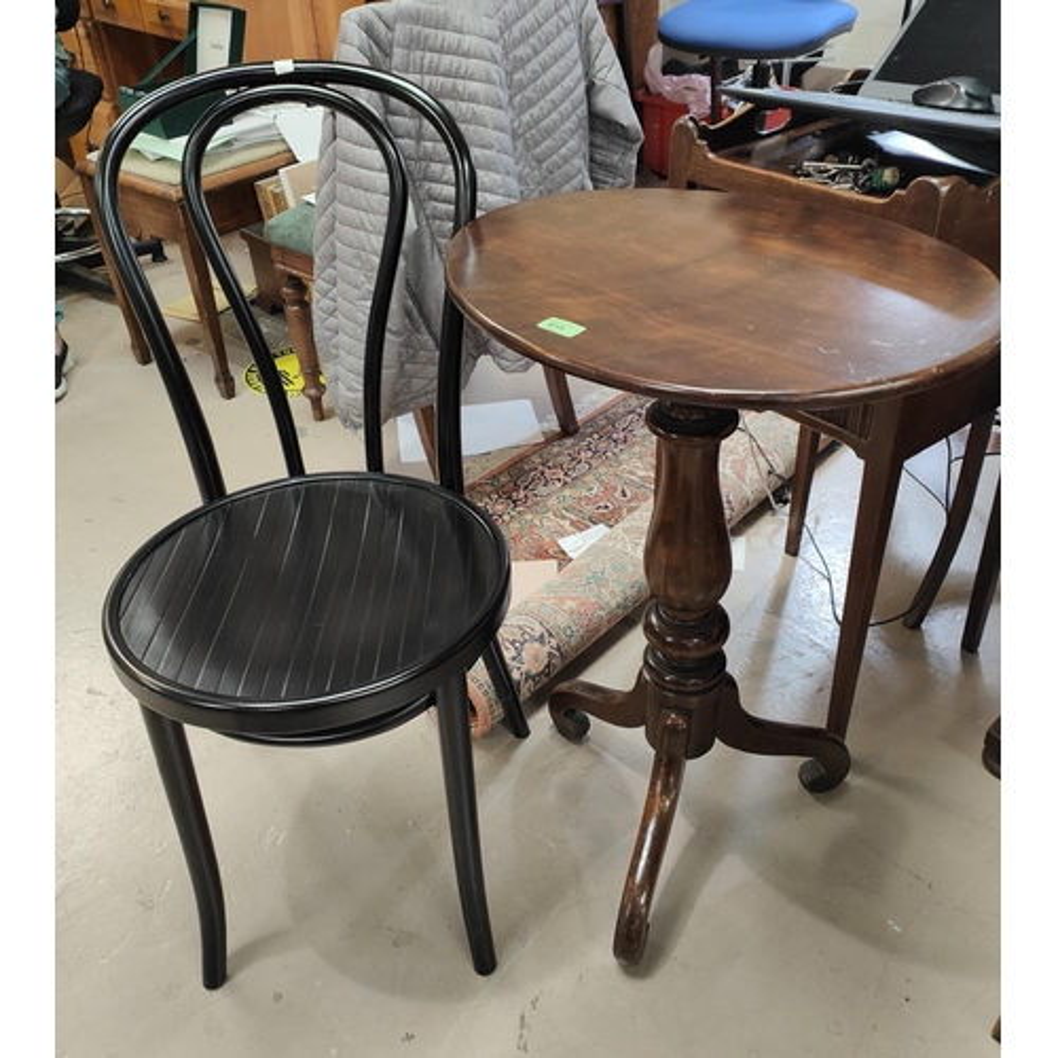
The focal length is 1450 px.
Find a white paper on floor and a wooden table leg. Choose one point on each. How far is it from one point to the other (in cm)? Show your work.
White paper on floor: at (479, 430), depth ≈ 240.4 cm
Wooden table leg: at (684, 657), depth ≈ 153.3 cm
Difference across the image ≈ 38.8 cm
Depth difference = 240.4 - 153.3 = 87.1 cm
Straight-line distance = √(difference across the image² + depth difference²) = √(38.8² + 87.1²) = 95.4 cm
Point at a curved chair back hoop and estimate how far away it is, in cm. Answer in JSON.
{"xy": [214, 117], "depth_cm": 148.2}
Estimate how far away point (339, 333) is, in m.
1.997
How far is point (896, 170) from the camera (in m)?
1.683
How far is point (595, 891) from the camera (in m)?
1.581
